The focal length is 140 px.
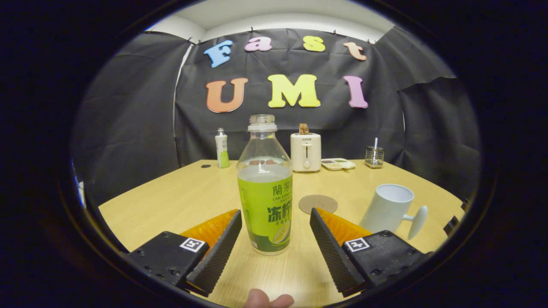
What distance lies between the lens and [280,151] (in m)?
0.131

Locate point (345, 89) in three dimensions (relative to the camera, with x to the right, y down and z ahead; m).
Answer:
(0.457, -0.523, 0.740)

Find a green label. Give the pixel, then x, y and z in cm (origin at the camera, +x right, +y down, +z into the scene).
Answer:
(266, 188), at (-1.0, 3.2, 11.7)

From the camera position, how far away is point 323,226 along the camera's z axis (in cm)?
9.9

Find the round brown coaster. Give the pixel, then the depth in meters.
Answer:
(317, 203), 0.287 meters

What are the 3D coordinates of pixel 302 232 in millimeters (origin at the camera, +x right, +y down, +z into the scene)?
(41, 149, 199)

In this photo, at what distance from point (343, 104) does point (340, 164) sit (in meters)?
0.502

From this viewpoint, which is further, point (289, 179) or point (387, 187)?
point (387, 187)

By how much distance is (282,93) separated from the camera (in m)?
0.781

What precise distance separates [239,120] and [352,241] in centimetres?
84.9

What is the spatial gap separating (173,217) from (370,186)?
1.773 feet

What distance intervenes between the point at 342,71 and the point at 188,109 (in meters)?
1.103

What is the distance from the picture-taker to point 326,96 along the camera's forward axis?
764 millimetres

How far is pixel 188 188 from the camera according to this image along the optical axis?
0.358m

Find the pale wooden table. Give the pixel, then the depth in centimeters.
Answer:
(171,201), 26.0 centimeters

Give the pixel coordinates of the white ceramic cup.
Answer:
[389, 209]

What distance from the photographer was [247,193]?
0.122m

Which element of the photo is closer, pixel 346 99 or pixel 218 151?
pixel 218 151

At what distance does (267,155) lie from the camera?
12.3 cm

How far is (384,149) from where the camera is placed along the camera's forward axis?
51.8 cm

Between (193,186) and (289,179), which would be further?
(193,186)
